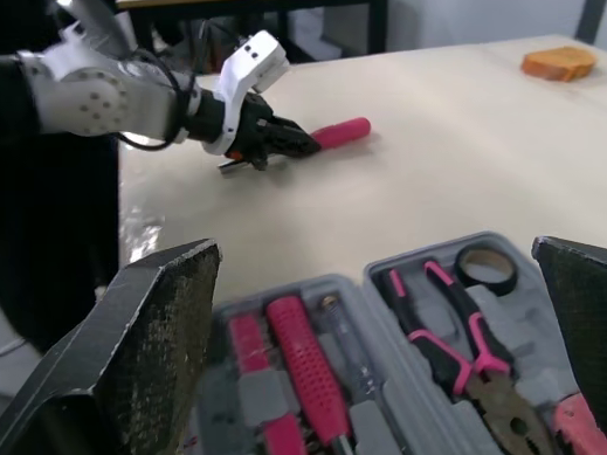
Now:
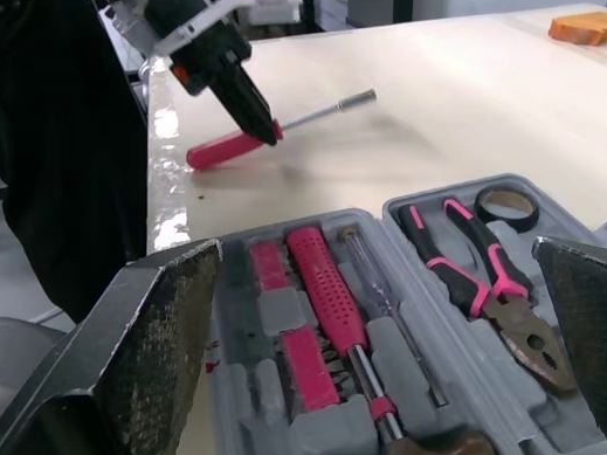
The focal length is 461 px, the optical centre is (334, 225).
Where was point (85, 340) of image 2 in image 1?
on the gripper
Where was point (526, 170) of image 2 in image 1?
[503, 226]
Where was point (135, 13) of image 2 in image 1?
moved
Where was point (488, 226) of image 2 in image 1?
[468, 291]
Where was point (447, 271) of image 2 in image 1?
[429, 346]
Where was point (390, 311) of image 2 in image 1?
[373, 393]
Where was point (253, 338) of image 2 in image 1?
[233, 426]
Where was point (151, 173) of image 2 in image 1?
[124, 228]
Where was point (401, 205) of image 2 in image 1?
[382, 269]
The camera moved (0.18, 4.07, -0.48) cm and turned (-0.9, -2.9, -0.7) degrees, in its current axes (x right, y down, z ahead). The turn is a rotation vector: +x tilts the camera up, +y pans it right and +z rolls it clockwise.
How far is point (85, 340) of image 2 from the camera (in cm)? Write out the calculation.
Match in image 1: it moves with the camera, so can't triangulate
Depth by eye ≈ 6.0 cm
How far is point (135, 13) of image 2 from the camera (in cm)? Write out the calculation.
Match in image 1: it moved, so can't triangulate
Depth by eye ≈ 32.1 cm
